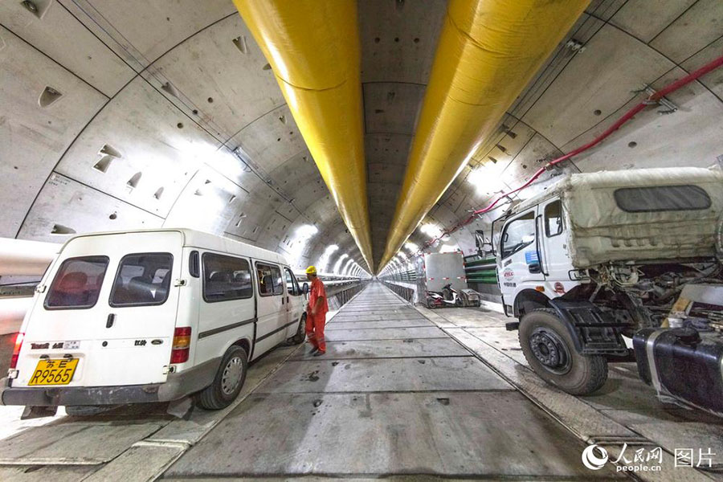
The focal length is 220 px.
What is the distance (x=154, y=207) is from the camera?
14.0ft

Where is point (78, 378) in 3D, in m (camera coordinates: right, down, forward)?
(-2.45, 1.19, 1.95)

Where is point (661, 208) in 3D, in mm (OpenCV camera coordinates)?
(3179, -345, 2383)

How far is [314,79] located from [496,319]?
7214 millimetres

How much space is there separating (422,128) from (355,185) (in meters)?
1.83

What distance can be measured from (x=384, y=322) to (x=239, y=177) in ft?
18.1

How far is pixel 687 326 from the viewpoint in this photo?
6.29 feet

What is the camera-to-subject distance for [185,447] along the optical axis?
6.27 feet

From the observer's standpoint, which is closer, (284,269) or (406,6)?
(406,6)

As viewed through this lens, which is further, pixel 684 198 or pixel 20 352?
pixel 684 198

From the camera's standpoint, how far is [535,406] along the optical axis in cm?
231

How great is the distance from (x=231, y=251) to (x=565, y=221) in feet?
13.1

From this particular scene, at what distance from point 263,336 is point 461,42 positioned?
4.24m

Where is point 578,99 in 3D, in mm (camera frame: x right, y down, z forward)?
(3353, -2188, 3471)

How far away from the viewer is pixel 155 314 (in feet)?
6.69

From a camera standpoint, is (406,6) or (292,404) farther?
(406,6)

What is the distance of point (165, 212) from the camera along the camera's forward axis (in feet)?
14.7

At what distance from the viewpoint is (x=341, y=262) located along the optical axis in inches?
845

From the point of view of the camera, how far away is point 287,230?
870 cm

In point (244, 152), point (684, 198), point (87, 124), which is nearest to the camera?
point (684, 198)

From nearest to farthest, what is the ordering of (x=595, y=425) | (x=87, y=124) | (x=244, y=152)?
(x=595, y=425) → (x=87, y=124) → (x=244, y=152)

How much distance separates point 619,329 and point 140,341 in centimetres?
474

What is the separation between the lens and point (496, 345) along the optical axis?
419 cm
